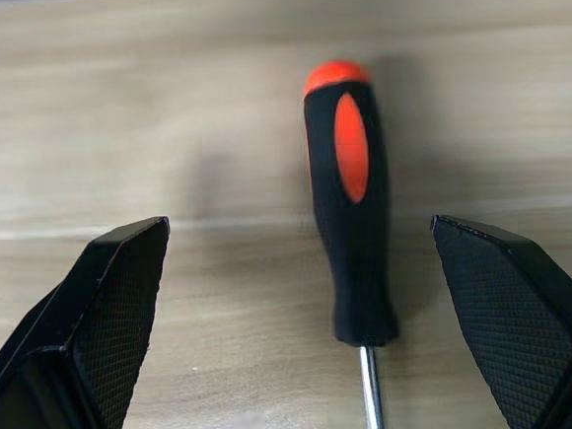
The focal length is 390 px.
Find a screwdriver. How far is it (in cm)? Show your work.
Pixel: (349, 201)
Edges: (325, 247), (387, 241)
Apparent size = √((387 - 325)² + (247 - 241)²) = 62 px
Real size ≈ 2.0 cm
Depth = focal length · real size / apparent size = 390 · 2.0 / 62 = 12.6 cm
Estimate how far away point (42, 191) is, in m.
0.147
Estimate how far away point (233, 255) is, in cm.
13.2
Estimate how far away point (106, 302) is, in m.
0.066
